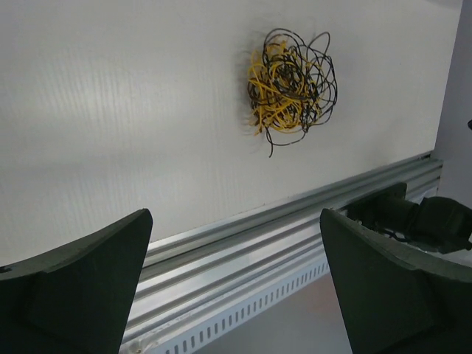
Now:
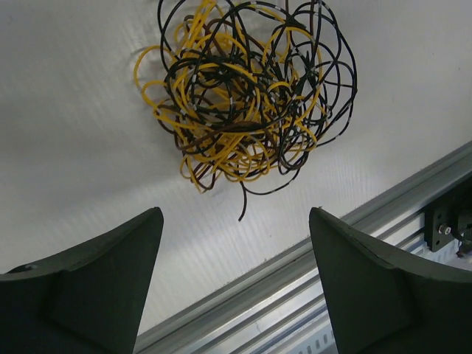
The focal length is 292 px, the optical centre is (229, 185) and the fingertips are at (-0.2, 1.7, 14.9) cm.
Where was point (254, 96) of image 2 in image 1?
[300, 85]
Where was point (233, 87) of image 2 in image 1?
[293, 76]
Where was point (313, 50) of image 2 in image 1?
[319, 77]
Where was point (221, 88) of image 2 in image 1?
[284, 77]
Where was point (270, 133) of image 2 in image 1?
[303, 105]
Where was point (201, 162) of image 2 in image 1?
[267, 110]
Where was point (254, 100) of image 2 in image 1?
[300, 87]
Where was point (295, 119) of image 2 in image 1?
[314, 102]
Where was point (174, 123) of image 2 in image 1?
[262, 85]
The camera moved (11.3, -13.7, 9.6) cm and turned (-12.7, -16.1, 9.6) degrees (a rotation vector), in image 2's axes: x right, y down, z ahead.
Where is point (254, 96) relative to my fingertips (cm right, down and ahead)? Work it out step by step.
In image 1: (300, 85)
Lens distortion: small
With the camera's turn undone = (300, 85) rotated by (12.7, 16.1, -9.6) degrees = (382, -34)
Parallax in y = -34 - 96 = -130 px
Pixels from centre = -34 - 185 = -219 px
Depth = (focal length * move down - pixels from centre * move ahead) / parallax = (292 * (-13.7) - (-219) * 9.6) / (-130) = (-4000.4 - (-2102.4)) / (-130) = -1898 / (-130) = 14.6 cm
Right of the camera = (x - centre x) * depth / focal length = (254 - 229) * 14.6 / 292 = 1.2 cm
Down from the camera = (y - centre y) * depth / focal length = (96 - 185) * 14.6 / 292 = -4.4 cm
From the fingertips = (right, down, depth) - fingertips = (1.2, -4.4, 14.6) - (-0.2, 1.7, 14.9) = (1.4, -6.1, -0.3) cm
Between the fingers? no
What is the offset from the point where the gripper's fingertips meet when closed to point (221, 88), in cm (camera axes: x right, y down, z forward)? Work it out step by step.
In image 1: (284, 77)
Lens distortion: small
With the camera's turn undone = (284, 77) rotated by (12.7, 16.1, -9.6) degrees = (359, -38)
Parallax in x = 359 - 221 = 138 px
Pixels from centre = 359 - 229 = 130 px
Depth = (focal length * move right - pixels from centre * move ahead) / parallax = (292 * 11.3 - 130 * 9.6) / 138 = (3299.6 - 1248) / 138 = 2051.6 / 138 = 14.9 cm
Right of the camera = (x - centre x) * depth / focal length = (221 - 229) * 14.9 / 292 = -0.4 cm
Down from the camera = (y - centre y) * depth / focal length = (88 - 185) * 14.9 / 292 = -4.9 cm
From the fingertips = (right, down, depth) - fingertips = (-0.4, -4.9, 14.9) - (-0.2, 1.7, 14.9) = (-0.2, -6.6, 0.0) cm
Between the fingers? no
